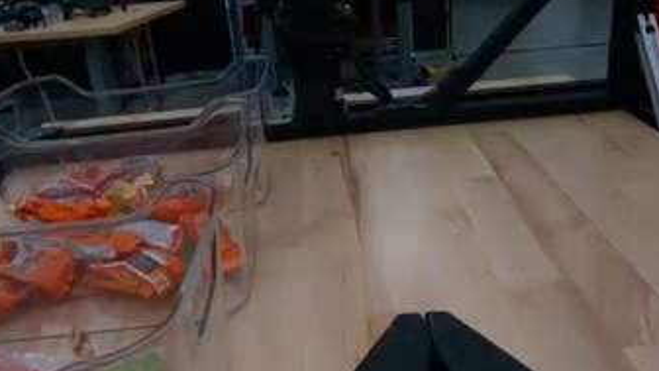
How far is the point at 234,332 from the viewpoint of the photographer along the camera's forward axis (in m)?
0.399

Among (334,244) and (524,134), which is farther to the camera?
(524,134)

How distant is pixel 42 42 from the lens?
2457 mm

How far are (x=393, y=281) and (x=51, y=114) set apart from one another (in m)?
0.603

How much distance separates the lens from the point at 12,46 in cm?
246.8

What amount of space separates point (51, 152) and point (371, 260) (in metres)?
0.452

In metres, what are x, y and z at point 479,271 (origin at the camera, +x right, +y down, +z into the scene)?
(0.106, 0.061, 0.439)

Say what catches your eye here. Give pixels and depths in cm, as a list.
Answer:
- trays (50,258): 46.3 cm

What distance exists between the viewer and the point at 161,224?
0.492 m

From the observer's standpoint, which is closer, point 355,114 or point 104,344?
point 104,344

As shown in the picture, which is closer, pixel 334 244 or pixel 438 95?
pixel 334 244

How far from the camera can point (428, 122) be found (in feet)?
2.466

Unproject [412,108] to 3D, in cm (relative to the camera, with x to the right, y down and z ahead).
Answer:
(9.9, -8.9, 75.0)

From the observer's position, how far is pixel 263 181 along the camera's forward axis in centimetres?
63.3

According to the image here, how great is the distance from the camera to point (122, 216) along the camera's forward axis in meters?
0.500

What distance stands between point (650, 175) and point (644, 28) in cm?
22.0

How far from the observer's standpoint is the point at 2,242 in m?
0.489

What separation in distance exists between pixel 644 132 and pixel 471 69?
0.662ft
